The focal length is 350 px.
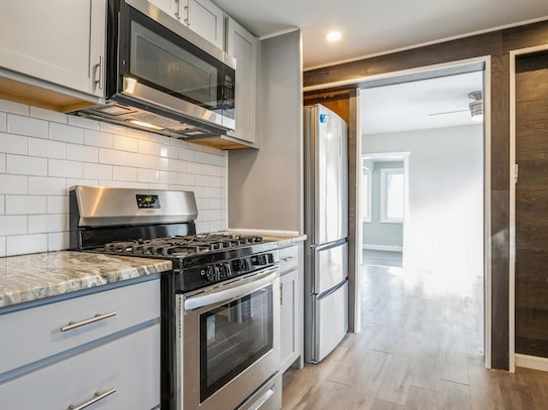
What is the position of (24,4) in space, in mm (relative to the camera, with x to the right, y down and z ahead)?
(-834, -672, 1153)

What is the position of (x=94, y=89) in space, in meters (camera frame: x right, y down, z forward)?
(-0.71, -0.46, 1.37)

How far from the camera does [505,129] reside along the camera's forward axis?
2.48 m

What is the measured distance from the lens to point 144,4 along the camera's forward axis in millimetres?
1506

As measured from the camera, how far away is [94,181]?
1.70 metres

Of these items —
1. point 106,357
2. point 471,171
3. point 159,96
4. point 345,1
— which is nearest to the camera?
point 106,357

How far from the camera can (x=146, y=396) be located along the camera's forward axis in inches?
46.7

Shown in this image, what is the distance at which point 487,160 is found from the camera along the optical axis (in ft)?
8.28

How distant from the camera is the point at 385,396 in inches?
82.1

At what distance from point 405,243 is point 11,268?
236 inches

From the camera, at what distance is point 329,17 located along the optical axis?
2.32 m

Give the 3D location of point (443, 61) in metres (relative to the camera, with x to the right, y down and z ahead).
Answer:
(1.25, -1.06, 2.68)

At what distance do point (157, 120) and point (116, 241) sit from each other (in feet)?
2.08

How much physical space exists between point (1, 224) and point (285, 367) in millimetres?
1648

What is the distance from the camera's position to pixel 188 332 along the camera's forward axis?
1.28 metres

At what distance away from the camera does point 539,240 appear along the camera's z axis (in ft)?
8.20

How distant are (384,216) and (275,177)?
21.4ft

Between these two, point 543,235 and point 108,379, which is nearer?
point 108,379

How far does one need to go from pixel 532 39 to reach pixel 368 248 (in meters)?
6.47

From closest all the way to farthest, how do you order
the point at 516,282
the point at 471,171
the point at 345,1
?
the point at 345,1 < the point at 516,282 < the point at 471,171

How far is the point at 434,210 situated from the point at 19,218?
19.7ft

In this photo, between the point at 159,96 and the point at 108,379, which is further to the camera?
the point at 159,96

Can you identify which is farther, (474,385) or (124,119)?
(474,385)
